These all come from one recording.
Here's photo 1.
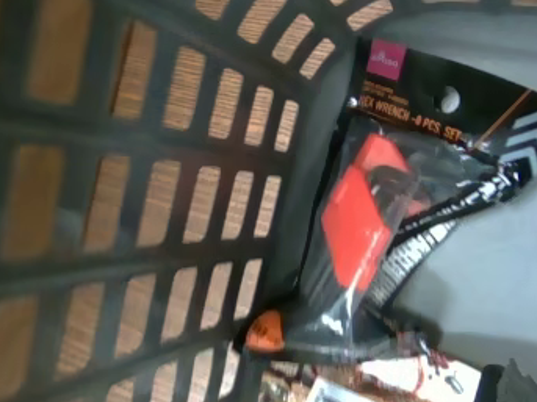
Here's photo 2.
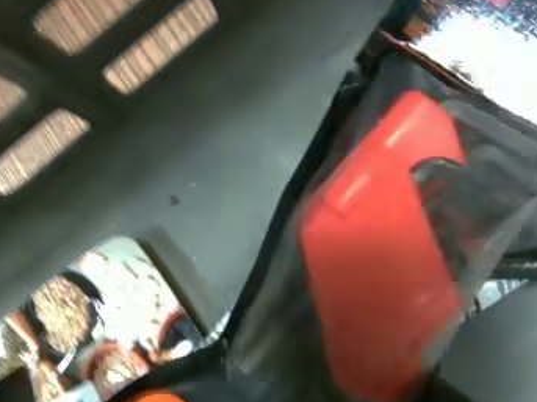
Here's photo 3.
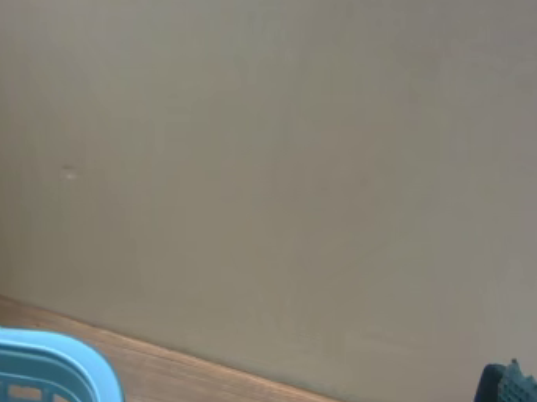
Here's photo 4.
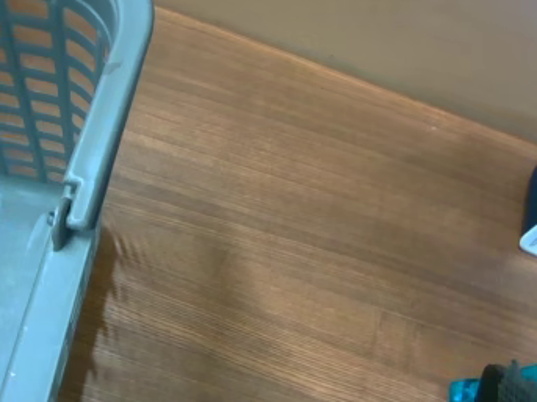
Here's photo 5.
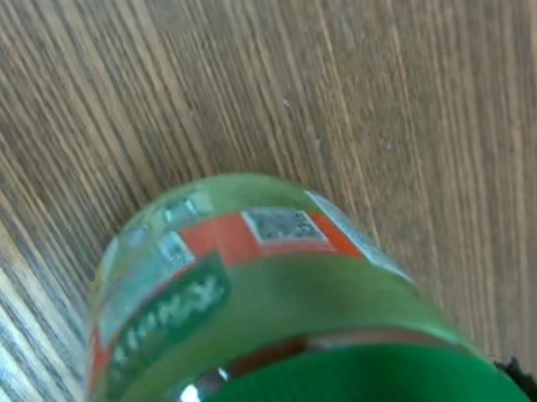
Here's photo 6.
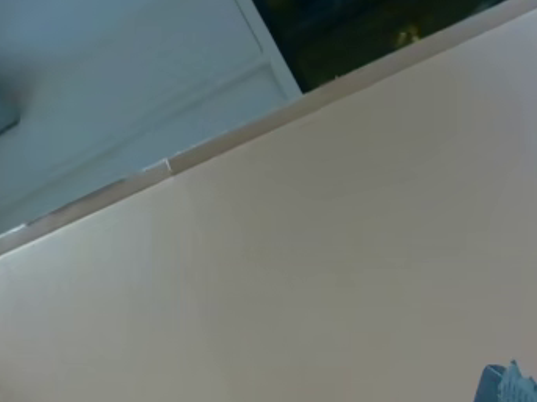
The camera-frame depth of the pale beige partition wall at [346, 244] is 837 millimetres.
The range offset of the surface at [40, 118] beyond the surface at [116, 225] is 1900 millimetres.
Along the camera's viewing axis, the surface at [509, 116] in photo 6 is 850 millimetres out.
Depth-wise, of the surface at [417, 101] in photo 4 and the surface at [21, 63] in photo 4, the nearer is the surface at [21, 63] in photo 4.
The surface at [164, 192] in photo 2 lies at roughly 125 millimetres from the camera.
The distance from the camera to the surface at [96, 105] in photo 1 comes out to 120 millimetres.
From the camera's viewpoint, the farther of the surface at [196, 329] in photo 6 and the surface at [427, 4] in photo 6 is the surface at [427, 4] in photo 6.
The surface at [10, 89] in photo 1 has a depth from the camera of 100 millimetres.
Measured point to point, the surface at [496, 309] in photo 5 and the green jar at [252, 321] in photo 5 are 123 millimetres apart.
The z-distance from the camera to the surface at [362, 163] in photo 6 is 855 millimetres.
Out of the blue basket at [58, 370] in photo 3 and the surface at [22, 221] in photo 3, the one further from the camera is the surface at [22, 221] in photo 3.
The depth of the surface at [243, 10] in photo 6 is 2736 millimetres.
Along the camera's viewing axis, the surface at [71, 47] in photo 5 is 96 millimetres out.
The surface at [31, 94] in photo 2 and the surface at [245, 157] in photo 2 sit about 55 millimetres from each other.
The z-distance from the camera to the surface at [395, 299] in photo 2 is 74 millimetres.
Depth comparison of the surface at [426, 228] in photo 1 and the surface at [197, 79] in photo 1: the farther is the surface at [426, 228] in photo 1.
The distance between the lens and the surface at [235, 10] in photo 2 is 103 millimetres.
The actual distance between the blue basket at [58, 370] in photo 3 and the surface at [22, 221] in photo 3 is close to 365 millimetres.
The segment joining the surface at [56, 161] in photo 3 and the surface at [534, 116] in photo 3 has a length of 506 millimetres.
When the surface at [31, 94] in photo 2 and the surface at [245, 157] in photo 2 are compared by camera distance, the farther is the surface at [245, 157] in photo 2.
